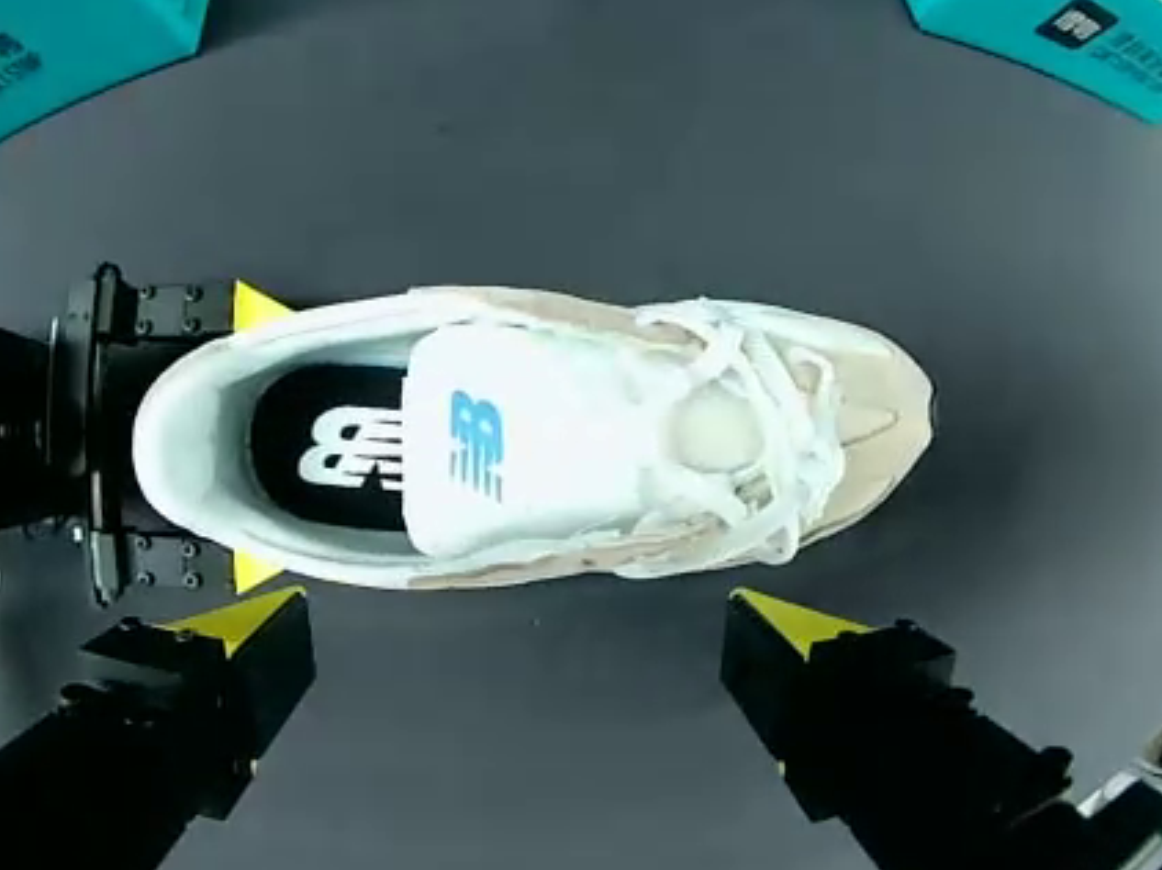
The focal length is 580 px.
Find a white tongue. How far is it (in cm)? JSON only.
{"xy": [532, 428], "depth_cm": 14.6}
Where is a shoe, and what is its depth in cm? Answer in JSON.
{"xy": [422, 439], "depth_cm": 14.1}
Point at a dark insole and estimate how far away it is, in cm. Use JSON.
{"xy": [326, 428], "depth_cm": 20.2}
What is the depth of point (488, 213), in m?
0.245
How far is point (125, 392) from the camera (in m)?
0.205
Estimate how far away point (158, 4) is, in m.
0.199
